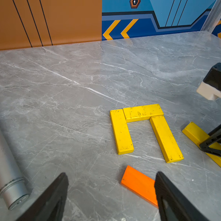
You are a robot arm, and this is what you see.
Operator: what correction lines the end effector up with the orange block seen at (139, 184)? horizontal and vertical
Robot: 4.2 cm to the right; 10.2 cm down
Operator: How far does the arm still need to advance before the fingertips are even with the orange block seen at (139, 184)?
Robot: 6.1 cm
